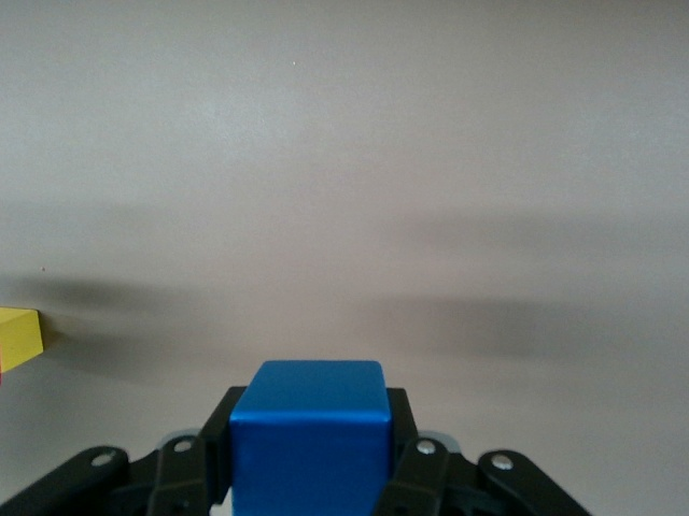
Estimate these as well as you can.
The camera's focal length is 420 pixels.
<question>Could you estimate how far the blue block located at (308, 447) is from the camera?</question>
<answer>5 inches, roughly.</answer>
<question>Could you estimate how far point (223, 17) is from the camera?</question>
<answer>14 inches, roughly.</answer>
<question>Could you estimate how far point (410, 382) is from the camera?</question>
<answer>16 inches, roughly.</answer>
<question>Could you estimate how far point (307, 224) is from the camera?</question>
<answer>15 inches, roughly.</answer>
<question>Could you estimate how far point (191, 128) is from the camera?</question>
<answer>15 inches, roughly.</answer>
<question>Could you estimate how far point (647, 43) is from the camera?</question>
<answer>13 inches, roughly.</answer>
